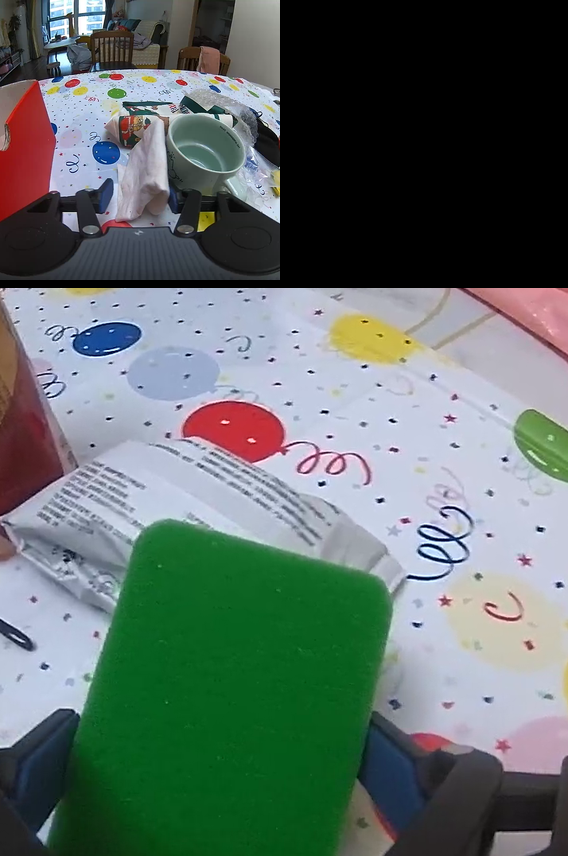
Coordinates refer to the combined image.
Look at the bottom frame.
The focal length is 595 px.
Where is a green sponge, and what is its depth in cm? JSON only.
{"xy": [235, 701], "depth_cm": 13.2}
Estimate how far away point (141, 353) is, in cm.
31.1
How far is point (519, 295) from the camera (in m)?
0.286
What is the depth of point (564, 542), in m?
0.203
